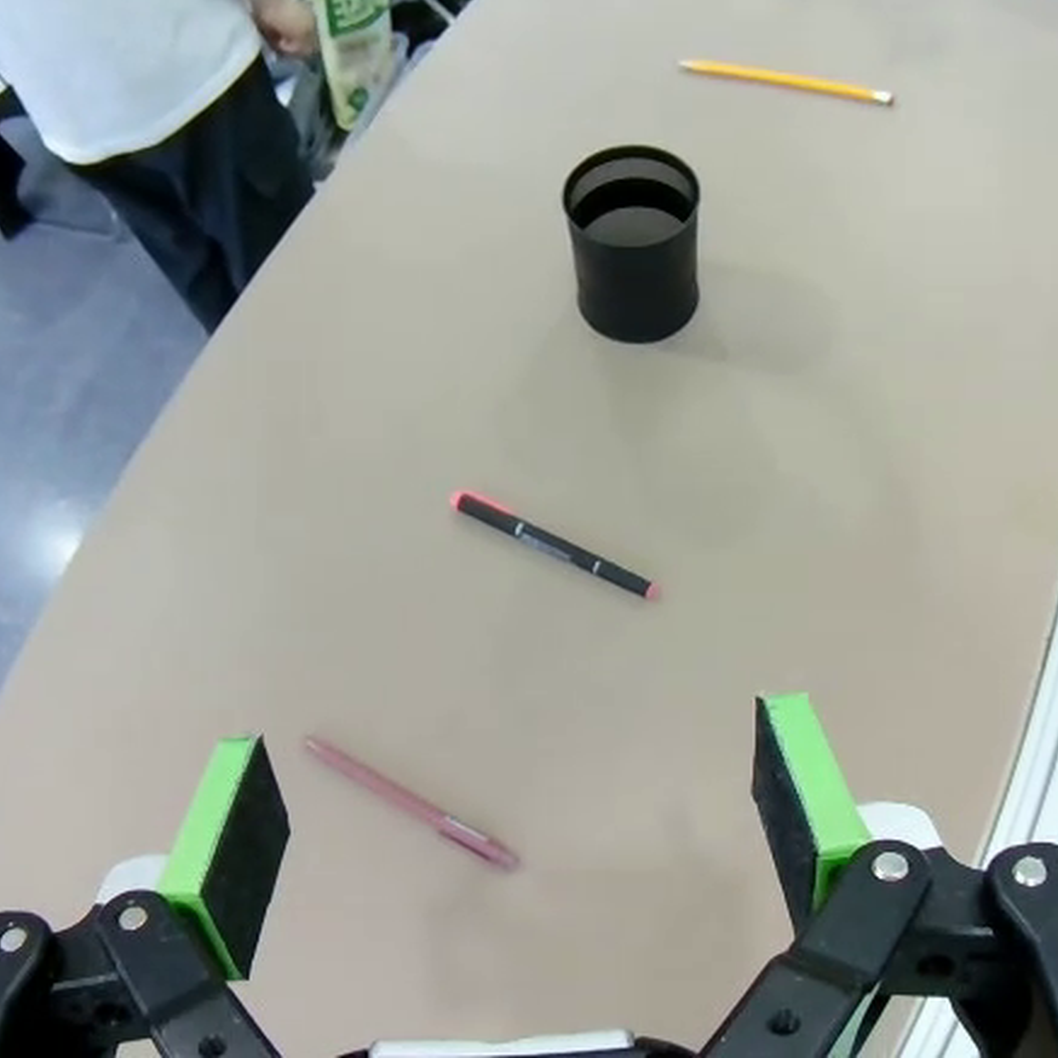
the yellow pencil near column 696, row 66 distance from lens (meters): 0.67
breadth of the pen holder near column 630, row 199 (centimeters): 7
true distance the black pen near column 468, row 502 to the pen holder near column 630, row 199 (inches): 9
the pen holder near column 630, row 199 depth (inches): 21
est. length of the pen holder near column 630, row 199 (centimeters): 13
